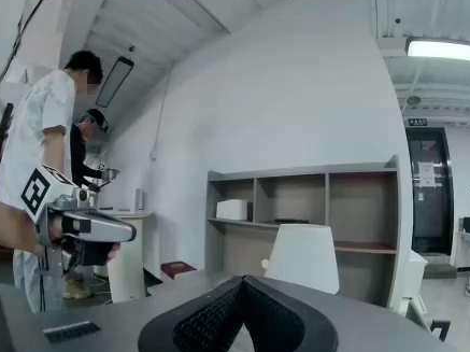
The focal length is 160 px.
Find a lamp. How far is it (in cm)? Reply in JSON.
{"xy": [302, 257], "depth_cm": 39.0}
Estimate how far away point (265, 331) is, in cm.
8.2
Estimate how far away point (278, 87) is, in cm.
92.0
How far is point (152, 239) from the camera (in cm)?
152.1
